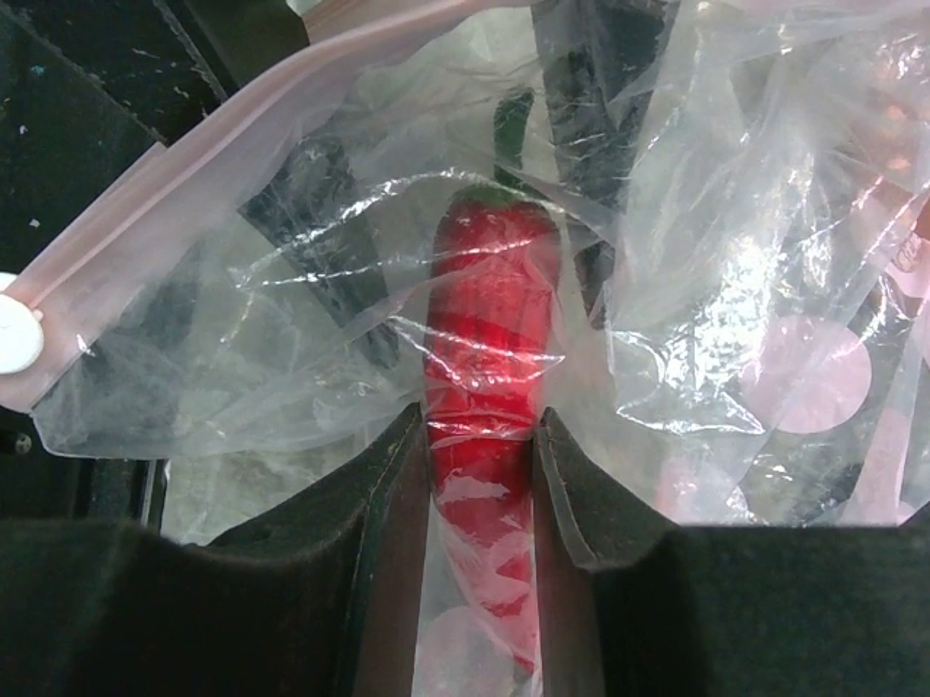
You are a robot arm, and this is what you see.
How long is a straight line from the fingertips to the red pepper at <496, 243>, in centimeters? It's 5.1 centimeters.
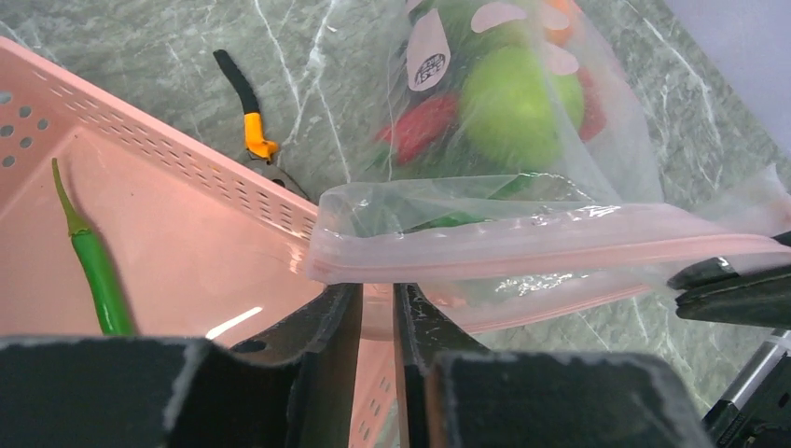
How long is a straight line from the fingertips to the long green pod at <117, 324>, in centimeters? It's 19.9 centimeters.
